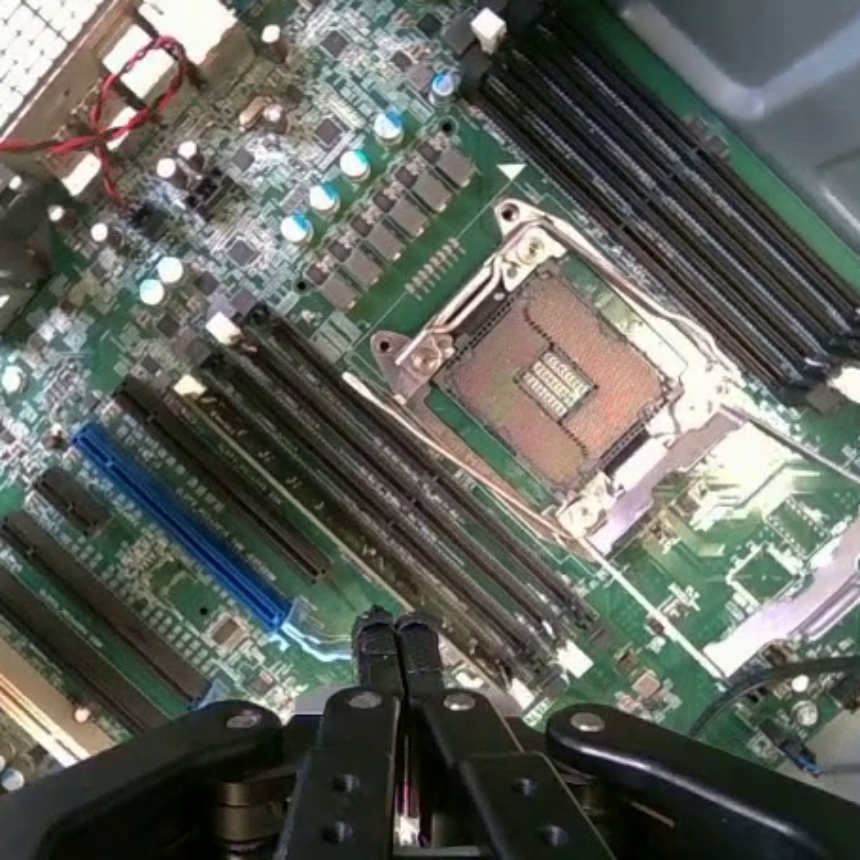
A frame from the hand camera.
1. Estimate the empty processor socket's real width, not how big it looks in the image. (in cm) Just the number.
5.8
